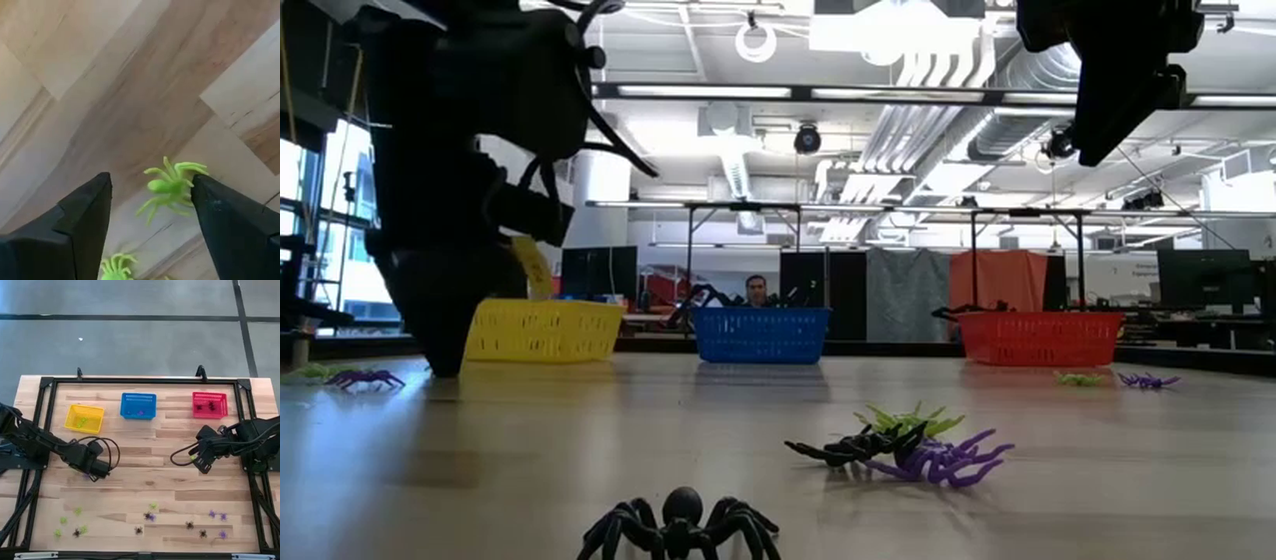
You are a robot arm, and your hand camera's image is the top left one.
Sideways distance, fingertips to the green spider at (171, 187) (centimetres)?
Relative to the jaws, the side-to-side position of the green spider at (171, 187) is 0.5cm right.
